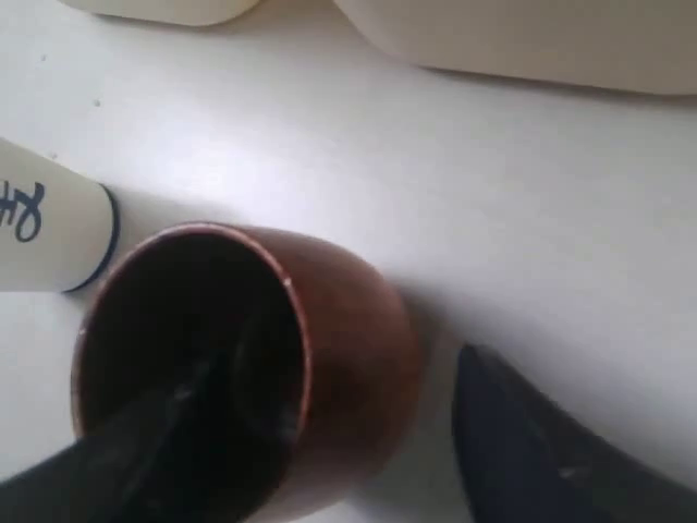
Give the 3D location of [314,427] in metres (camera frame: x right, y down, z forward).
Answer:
(-0.006, 0.037, 0.105)

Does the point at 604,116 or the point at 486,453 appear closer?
the point at 486,453

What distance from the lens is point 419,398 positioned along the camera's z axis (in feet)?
0.56

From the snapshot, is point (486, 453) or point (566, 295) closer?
point (486, 453)

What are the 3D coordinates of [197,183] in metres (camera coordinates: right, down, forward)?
(-0.064, -0.023, 0.230)

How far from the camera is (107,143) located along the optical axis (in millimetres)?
259

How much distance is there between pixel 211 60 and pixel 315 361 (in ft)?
0.58

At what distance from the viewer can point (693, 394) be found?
0.14 m

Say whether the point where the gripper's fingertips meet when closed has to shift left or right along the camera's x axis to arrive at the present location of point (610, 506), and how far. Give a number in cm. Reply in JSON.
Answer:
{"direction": "right", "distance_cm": 3.1}

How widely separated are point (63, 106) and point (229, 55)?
10.3cm

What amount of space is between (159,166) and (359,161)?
99mm

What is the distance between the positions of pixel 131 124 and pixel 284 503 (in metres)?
0.20

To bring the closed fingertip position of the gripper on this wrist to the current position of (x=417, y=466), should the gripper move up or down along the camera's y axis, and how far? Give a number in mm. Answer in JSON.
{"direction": "down", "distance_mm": 39}

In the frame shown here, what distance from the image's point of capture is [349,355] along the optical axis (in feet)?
0.38

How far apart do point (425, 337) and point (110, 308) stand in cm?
9.5

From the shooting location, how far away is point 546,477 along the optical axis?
71mm

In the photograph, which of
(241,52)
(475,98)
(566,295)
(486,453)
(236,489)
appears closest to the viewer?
(486,453)

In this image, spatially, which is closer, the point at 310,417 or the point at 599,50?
the point at 310,417

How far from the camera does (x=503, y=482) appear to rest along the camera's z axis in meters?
0.08

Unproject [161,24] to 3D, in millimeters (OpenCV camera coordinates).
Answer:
(-89, -102, 259)

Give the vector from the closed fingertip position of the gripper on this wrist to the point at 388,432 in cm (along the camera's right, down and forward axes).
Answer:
(1.1, 1.6, 1.3)

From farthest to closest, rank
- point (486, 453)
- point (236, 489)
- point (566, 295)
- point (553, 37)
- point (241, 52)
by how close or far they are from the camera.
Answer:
point (241, 52)
point (566, 295)
point (553, 37)
point (236, 489)
point (486, 453)

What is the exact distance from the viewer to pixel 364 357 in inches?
4.72

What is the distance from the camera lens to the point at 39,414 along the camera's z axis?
242mm

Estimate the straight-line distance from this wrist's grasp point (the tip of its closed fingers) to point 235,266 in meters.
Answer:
0.05

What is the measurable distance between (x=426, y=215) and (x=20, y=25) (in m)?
0.27

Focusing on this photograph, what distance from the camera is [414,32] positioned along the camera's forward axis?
6.31 inches
